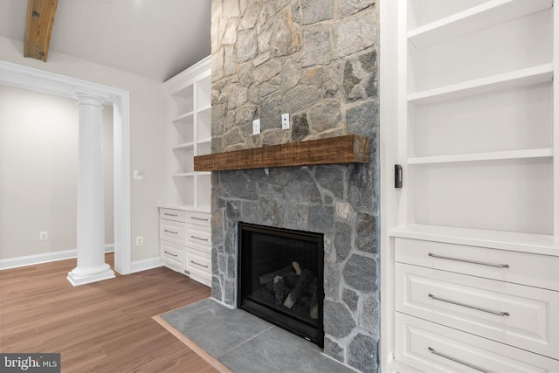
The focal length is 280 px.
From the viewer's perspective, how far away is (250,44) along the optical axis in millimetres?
2297

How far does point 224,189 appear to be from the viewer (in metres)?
2.53

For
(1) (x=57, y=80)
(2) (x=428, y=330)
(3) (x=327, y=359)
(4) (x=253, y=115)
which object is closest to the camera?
(2) (x=428, y=330)

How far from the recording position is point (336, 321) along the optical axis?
1.75m

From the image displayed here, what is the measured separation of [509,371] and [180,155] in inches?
152

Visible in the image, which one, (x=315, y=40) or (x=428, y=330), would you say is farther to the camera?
(x=315, y=40)

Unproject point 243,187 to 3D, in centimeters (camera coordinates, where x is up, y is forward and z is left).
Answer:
(-1, 235, 30)

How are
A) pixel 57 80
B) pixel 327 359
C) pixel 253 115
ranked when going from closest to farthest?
pixel 327 359
pixel 253 115
pixel 57 80

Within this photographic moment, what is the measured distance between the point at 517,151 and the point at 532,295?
643 millimetres

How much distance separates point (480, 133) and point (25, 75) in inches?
161

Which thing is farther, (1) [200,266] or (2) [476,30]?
(1) [200,266]

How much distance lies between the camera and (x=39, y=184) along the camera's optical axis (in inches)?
159

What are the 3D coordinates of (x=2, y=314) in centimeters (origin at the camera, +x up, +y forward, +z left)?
(-112, 245, 242)

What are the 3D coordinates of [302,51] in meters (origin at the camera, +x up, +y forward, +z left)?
(0.93, 1.92, -0.16)

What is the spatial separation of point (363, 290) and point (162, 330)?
1571 mm

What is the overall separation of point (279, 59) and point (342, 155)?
3.32 ft

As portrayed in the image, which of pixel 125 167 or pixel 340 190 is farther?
pixel 125 167

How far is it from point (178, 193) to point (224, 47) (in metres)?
2.14

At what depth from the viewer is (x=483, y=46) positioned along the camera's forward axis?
1.56 m

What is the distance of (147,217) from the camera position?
3.66m

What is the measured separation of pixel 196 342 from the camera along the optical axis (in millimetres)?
1956

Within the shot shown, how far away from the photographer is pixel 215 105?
2637 mm

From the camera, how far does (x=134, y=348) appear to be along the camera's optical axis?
76.3 inches
